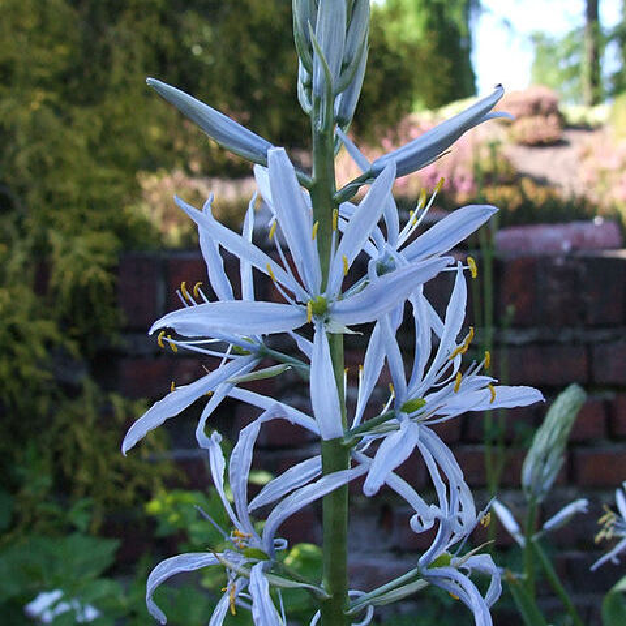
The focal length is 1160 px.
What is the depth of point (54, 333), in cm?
69.9
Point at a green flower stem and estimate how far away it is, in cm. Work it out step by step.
Location: (330, 447)
Opposite edges: (322, 99), (338, 624)
Span in the image = √((338 − 322)² + (624 − 99)²) = 525 px
Real span ≈ 13.7 cm
Depth = focal length × real span ÷ span in the image = 1160 × 13.7 ÷ 525 = 30.3 cm
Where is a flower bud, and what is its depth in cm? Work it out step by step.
Location: (551, 444)
Opposite edges: (530, 498), (575, 385)
Span in the image = √((575 − 530)² + (498 − 385)²) = 122 px
Real span ≈ 5.1 cm
Depth = focal length × real span ÷ span in the image = 1160 × 5.1 ÷ 122 = 48.5 cm
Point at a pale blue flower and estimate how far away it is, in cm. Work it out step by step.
Location: (432, 384)
Opposite edges: (372, 493), (461, 264)
Span in the image = √((461 − 372)² + (493 − 264)²) = 246 px
Real span ≈ 6.5 cm
Depth = focal length × real span ÷ span in the image = 1160 × 6.5 ÷ 246 = 30.7 cm
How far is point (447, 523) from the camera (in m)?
0.31
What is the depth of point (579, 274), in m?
0.72
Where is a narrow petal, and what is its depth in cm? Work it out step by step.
Location: (232, 318)
Opposite edges: (154, 322), (305, 316)
Span in the image = √((305 − 154)² + (322 − 316)²) = 151 px
Real span ≈ 3.7 cm
Depth = focal length × real span ÷ span in the image = 1160 × 3.7 ÷ 151 = 28.4 cm
